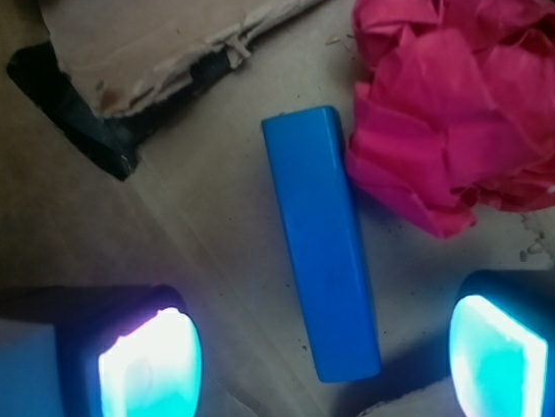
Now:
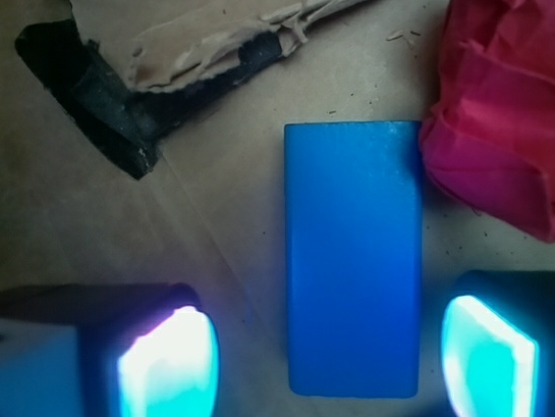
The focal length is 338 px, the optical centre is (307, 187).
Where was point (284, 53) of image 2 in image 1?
[232, 66]
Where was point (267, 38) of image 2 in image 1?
[215, 55]
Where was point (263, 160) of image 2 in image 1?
[226, 158]
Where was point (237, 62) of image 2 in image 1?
[190, 80]
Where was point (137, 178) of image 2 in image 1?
[122, 180]
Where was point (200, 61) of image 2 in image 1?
[153, 87]
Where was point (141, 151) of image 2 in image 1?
[122, 156]
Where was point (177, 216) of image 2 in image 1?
[159, 209]
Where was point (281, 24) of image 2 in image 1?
[224, 43]
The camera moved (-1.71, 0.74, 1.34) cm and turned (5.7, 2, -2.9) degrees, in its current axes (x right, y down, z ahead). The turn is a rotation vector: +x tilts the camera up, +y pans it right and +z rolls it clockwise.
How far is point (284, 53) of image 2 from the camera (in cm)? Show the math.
In image 1: (232, 66)
Lens distortion: small
Without the rotation = (232, 66) rotated by (-5.7, -2, 2.9) degrees = (227, 98)
Parallax in x = 227 − 284 = -57 px
Pixels from centre = 227 − 307 = -80 px
Depth = (focal length × move right − pixels from centre × move ahead) / parallax = (338 × (-1.71) − (-80) × 1.34) / (-57) = (-577.98 − (-107.2)) / (-57) = -470.78 / (-57) = 8.3 cm
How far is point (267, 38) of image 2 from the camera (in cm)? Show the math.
In image 1: (215, 55)
Lens distortion: small
Without the rotation = (215, 55) rotated by (-5.7, -2, 2.9) degrees = (211, 87)
Parallax in x = 211 − 267 = -56 px
Pixels from centre = 211 − 307 = -96 px
Depth = (focal length × move right − pixels from centre × move ahead) / parallax = (338 × (-1.71) − (-96) × 1.34) / (-56) = (-577.98 − (-128.64)) / (-56) = -449.34 / (-56) = 8.0 cm
